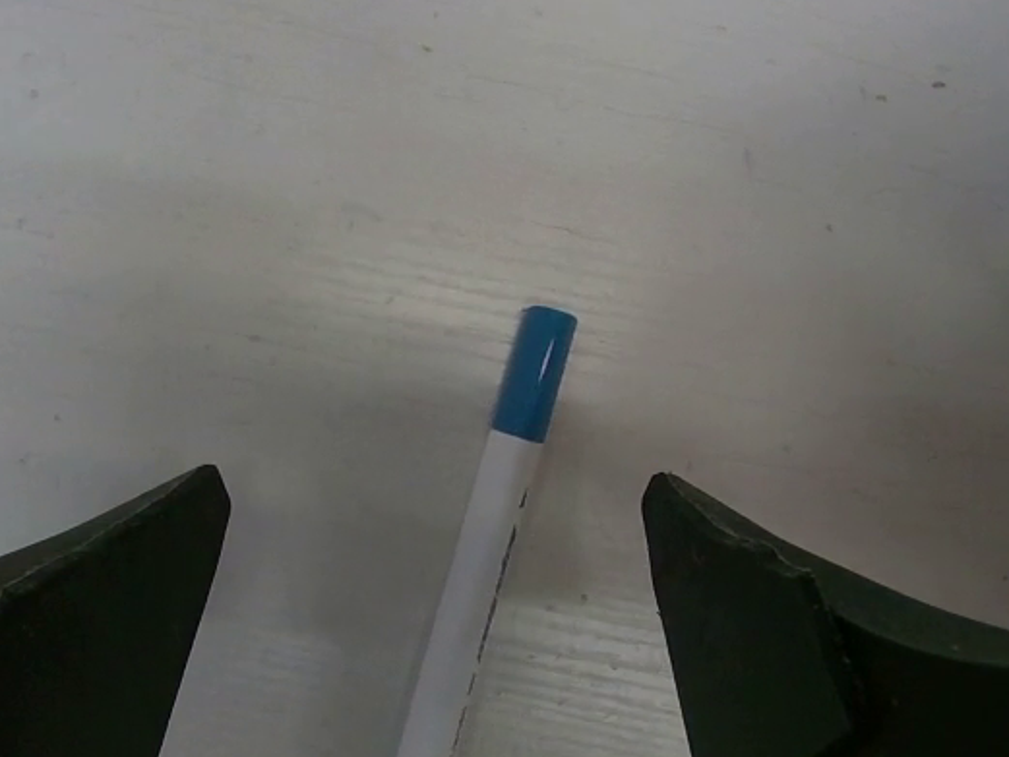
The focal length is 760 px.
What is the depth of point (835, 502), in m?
0.185
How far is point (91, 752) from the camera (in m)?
0.097
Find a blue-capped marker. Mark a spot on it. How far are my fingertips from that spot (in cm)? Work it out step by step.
Where the fingertips would meet: pixel (433, 493), depth ≈ 14.9 cm
Blue-capped marker: pixel (545, 337), depth ≈ 17.2 cm
Forward = object depth - fingertip depth = 17.2 - 14.9 = 2.3 cm
Right of the fingertips ≈ 2.4 cm
Down from the fingertips ≈ -3.3 cm
Total distance = √(forward² + right² + down²) = √(2.3² + 2.4² + (-3.3)²) = 4.7 cm
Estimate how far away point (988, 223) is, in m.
0.185
